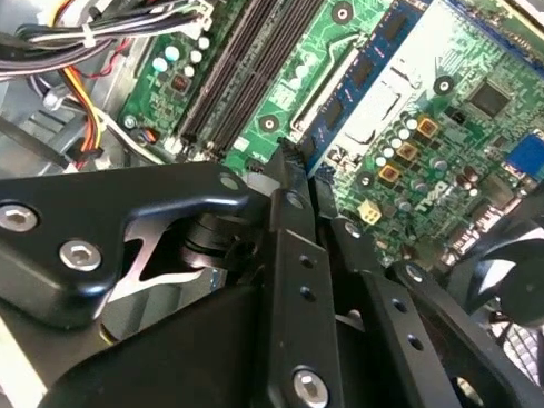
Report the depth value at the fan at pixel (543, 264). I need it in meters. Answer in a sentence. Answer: The distance between the lens and the fan at pixel (543, 264) is 0.216m.
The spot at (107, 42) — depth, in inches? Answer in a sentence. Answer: The distance between the lens and the spot at (107, 42) is 7.6in.
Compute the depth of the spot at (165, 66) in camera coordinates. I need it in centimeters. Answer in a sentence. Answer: The spot at (165, 66) is at a depth of 24.3cm.
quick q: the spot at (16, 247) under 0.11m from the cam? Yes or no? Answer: yes
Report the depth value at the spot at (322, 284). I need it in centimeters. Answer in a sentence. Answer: Relative to the camera, the spot at (322, 284) sits at a depth of 8.8cm.
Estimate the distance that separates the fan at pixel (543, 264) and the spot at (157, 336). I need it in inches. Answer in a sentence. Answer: The spot at (157, 336) lies at a distance from the fan at pixel (543, 264) of about 8.3in.
